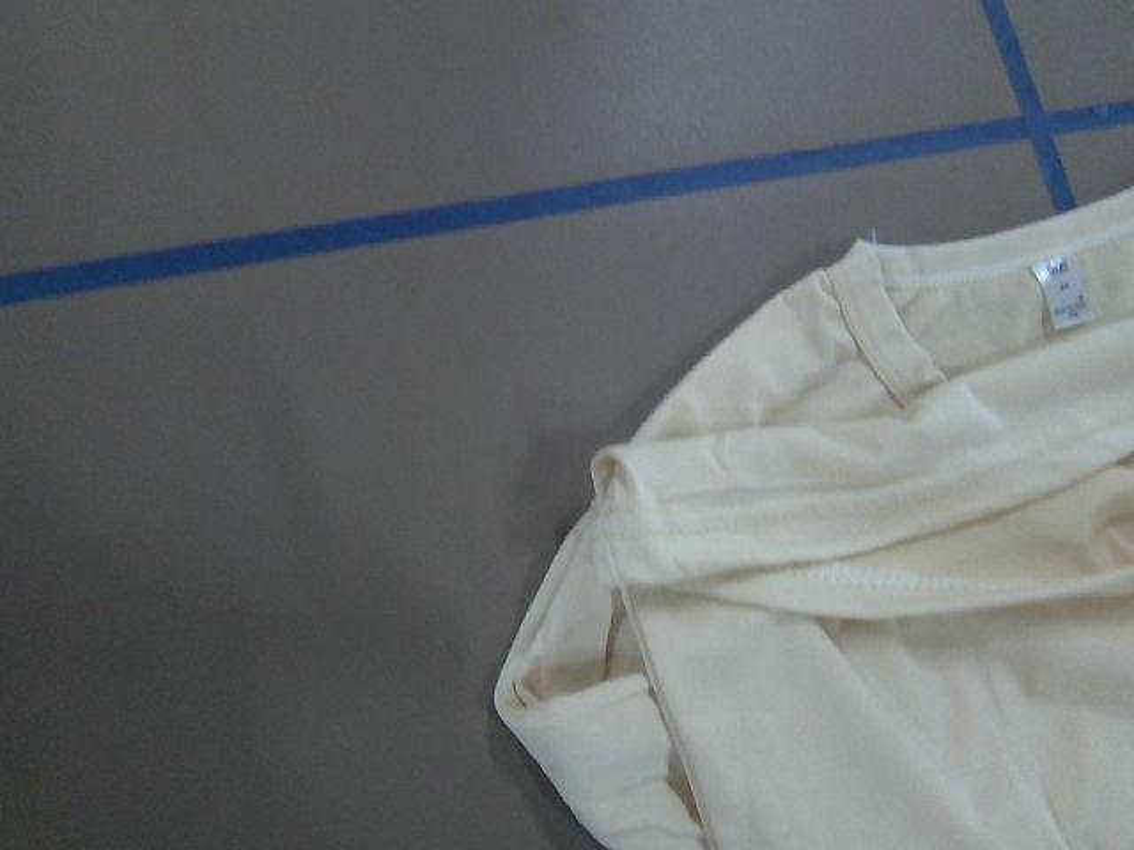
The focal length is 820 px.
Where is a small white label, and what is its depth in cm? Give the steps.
Position in the image: (1060, 278)
Edge pixels: (1053, 257), (1075, 324)
Size in the image = sqrt((1075 - 1053)^2 + (324 - 257)^2) = 71 px
Physical size: about 2.6 cm
Depth = focal length * physical size / size in the image = 820 * 2.6 / 71 = 30.0 cm
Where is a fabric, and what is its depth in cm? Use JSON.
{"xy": [828, 618], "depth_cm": 25.4}
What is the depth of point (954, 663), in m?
0.259
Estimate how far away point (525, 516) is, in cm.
25.9
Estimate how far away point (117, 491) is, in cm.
24.3
